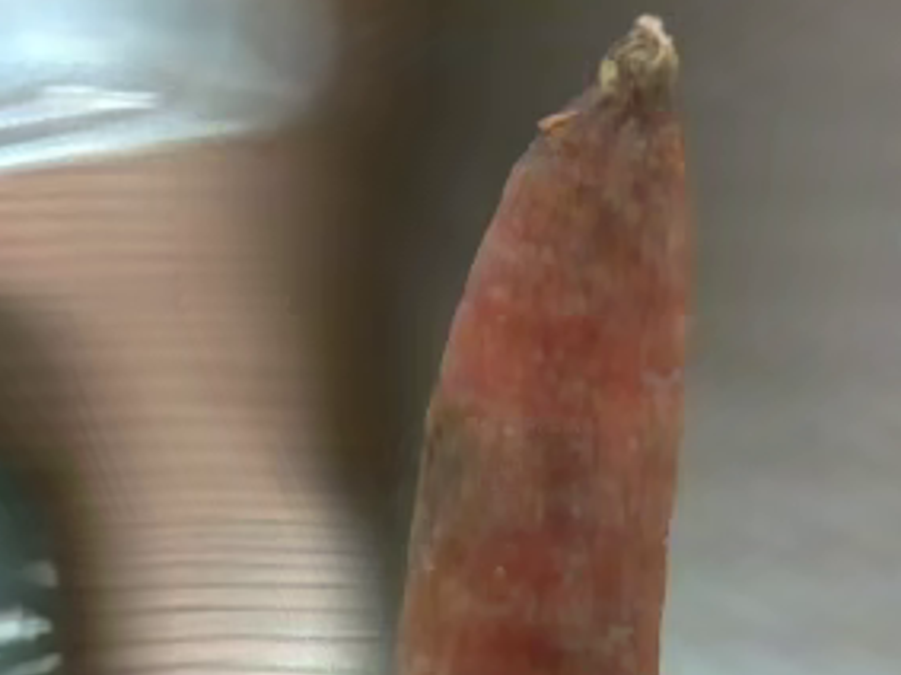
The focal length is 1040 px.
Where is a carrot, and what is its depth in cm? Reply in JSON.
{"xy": [539, 523], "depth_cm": 7.3}
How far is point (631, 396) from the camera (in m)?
0.074
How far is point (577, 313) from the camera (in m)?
0.072
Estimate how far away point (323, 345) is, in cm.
20.1
